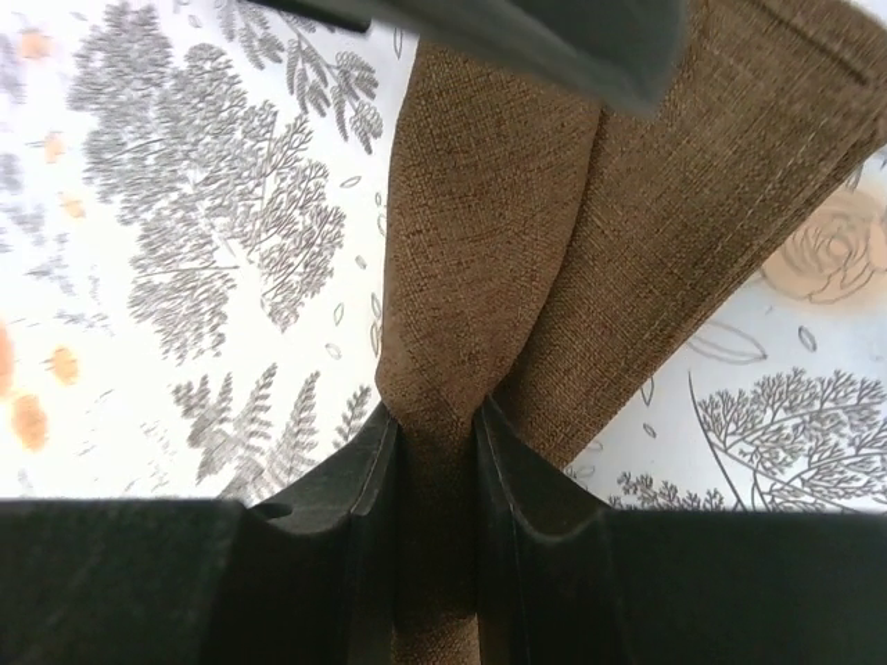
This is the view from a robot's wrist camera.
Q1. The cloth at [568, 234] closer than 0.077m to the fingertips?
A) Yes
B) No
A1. A)

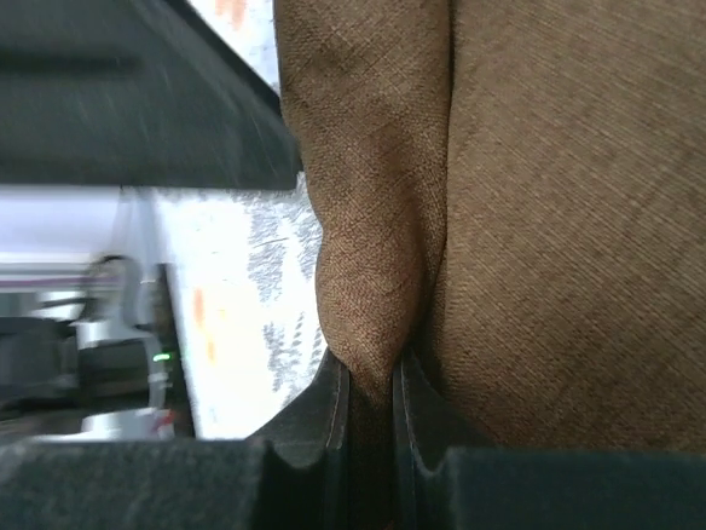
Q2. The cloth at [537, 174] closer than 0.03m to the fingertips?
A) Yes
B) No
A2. B)

